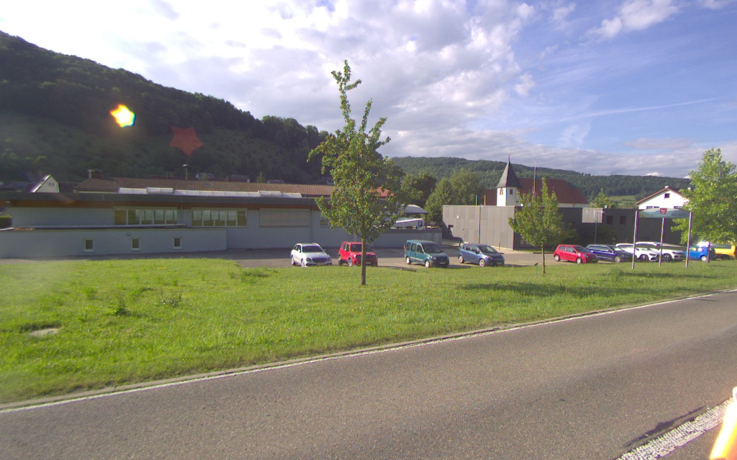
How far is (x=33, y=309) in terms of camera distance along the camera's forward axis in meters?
7.55

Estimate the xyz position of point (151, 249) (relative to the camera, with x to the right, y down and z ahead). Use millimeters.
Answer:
(-17883, 1555, 32935)

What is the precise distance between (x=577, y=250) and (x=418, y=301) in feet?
97.5

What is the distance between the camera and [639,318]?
6.88 metres

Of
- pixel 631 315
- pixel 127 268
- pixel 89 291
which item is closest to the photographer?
pixel 631 315

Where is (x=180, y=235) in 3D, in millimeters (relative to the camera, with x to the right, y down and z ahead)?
(-16155, 479, 34267)

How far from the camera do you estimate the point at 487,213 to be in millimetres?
51416

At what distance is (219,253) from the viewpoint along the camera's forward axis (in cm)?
3159

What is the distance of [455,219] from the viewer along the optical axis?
5759cm

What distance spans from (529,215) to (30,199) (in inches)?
1438

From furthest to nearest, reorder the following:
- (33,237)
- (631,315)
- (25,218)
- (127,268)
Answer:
(25,218), (33,237), (127,268), (631,315)

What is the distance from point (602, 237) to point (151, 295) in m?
53.7

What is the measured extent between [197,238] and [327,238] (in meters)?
12.4

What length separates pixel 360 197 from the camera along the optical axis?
12889mm

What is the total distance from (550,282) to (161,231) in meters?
30.7

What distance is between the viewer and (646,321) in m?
6.80

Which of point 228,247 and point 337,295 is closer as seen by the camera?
point 337,295

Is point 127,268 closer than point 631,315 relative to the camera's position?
No

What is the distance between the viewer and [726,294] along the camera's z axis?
981 cm

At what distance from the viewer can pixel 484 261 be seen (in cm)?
2962

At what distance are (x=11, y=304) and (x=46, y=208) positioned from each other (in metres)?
29.8

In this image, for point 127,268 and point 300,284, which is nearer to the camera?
point 300,284

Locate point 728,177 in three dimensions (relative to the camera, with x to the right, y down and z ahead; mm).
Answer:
(25391, -3566, 28799)
